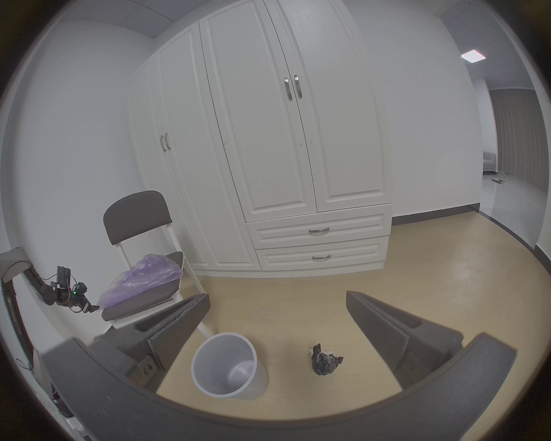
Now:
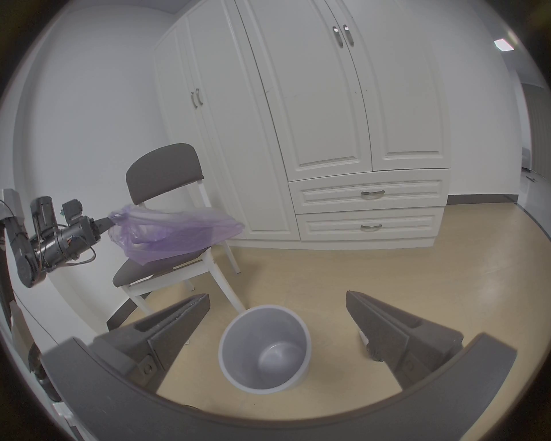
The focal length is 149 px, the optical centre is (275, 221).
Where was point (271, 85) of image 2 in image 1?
[228, 138]
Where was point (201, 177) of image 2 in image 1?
[170, 221]
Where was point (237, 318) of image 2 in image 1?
[205, 342]
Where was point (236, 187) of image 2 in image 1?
[202, 225]
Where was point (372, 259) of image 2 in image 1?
[326, 284]
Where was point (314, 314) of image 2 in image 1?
[273, 336]
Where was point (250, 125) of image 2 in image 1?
[212, 173]
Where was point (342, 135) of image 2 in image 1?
[289, 184]
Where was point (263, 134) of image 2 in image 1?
[222, 181]
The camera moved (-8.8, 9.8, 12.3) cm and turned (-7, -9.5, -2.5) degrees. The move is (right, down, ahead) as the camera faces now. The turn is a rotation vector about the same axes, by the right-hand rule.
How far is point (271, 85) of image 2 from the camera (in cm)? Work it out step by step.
Same point in image 1: (228, 138)
Lens distortion: too large to triangulate
Depth by eye ≈ 52.0 cm
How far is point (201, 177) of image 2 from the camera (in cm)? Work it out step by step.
Same point in image 1: (170, 221)
Lens distortion: too large to triangulate
Depth by eye ≈ 64.2 cm
